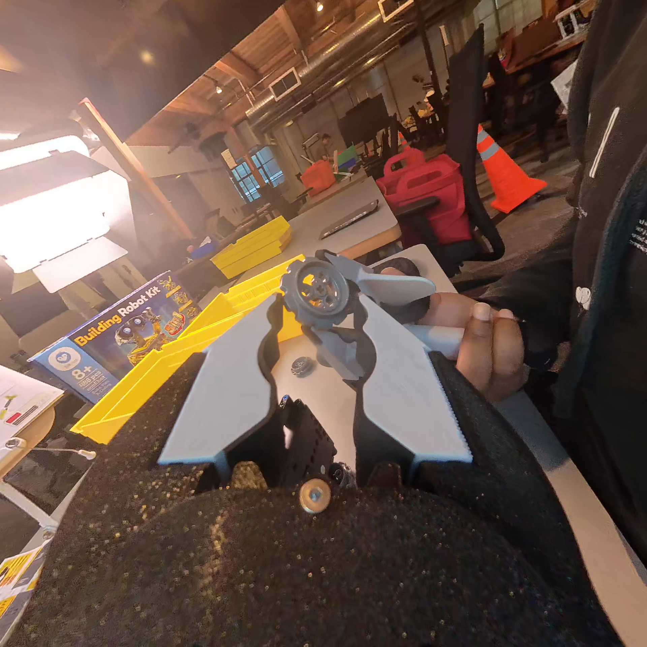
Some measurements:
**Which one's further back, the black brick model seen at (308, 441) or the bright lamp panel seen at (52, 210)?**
bright lamp panel

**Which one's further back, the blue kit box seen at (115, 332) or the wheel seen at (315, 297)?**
blue kit box

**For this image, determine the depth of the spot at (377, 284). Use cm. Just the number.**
17.7

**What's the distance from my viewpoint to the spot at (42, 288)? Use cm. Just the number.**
140.3

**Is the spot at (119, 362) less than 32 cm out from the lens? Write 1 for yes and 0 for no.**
0

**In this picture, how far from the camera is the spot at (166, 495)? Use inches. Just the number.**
2.2

